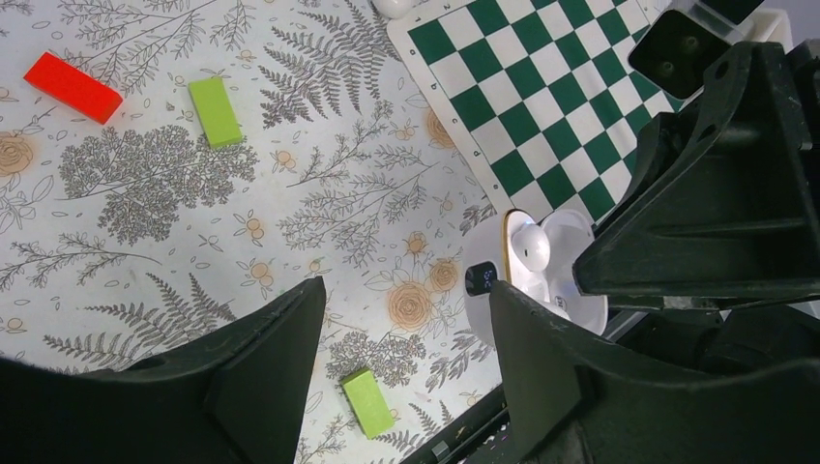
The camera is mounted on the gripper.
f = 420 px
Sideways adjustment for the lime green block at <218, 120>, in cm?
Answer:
left 14.7
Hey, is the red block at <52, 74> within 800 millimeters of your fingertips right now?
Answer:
Yep.
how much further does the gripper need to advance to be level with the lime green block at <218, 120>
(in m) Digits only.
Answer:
0.191
